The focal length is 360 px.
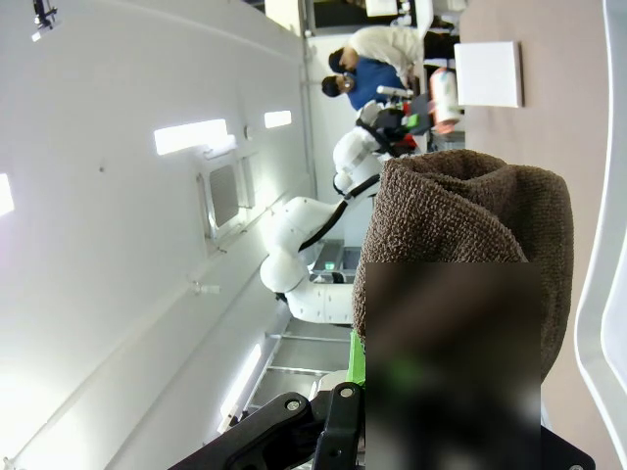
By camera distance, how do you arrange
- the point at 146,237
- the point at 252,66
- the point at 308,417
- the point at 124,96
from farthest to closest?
the point at 252,66
the point at 146,237
the point at 124,96
the point at 308,417

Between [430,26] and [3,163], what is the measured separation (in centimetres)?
207.6

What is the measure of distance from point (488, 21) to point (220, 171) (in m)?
2.740

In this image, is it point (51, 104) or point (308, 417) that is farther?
point (51, 104)

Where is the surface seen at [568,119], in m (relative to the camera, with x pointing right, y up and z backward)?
(0.294, 0.142, -0.309)

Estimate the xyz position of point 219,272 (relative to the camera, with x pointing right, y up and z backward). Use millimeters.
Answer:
(-756, -230, -2995)

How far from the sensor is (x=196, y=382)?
2.574 m

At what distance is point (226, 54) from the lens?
3.047 meters

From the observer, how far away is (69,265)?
154.1 centimetres

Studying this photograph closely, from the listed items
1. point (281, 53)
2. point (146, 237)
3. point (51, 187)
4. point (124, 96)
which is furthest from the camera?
point (281, 53)

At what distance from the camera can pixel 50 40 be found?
1.255 m

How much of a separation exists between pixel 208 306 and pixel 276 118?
8.557 feet

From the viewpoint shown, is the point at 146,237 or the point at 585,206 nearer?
the point at 585,206

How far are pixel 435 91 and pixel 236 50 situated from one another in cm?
323.9

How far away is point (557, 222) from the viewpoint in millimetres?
114

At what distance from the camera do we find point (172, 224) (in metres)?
2.406

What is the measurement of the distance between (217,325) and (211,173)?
1.284m

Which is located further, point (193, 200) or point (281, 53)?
point (281, 53)

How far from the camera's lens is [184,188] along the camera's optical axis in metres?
2.535

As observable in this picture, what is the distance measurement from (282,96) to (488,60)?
4456 millimetres

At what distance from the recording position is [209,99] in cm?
282.2

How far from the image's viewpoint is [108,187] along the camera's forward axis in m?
1.811

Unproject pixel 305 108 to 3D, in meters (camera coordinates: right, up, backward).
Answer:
(-0.047, 2.174, -5.365)
